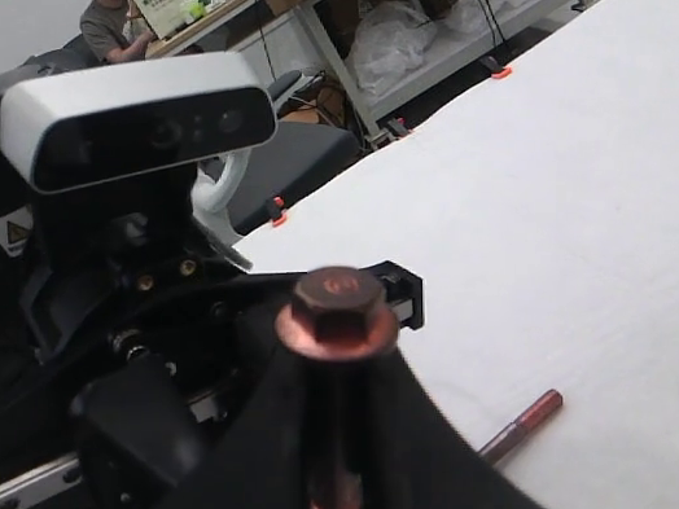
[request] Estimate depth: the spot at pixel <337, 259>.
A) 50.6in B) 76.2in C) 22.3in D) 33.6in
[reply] C
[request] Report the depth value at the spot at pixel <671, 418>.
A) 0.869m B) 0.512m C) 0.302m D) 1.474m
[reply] C
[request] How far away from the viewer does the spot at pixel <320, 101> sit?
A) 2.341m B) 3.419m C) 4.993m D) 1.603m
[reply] A
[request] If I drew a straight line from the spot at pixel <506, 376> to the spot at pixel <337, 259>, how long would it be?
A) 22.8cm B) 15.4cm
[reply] A
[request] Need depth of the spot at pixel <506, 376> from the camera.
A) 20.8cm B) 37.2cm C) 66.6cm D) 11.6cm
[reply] B
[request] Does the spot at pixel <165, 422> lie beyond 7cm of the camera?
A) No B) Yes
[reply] B
